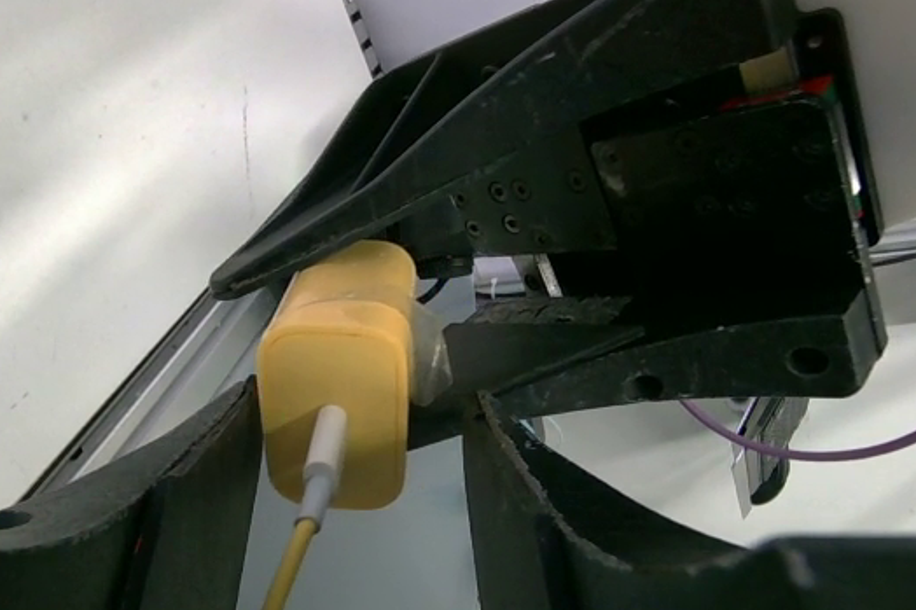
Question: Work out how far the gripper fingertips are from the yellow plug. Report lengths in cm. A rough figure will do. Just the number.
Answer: 3

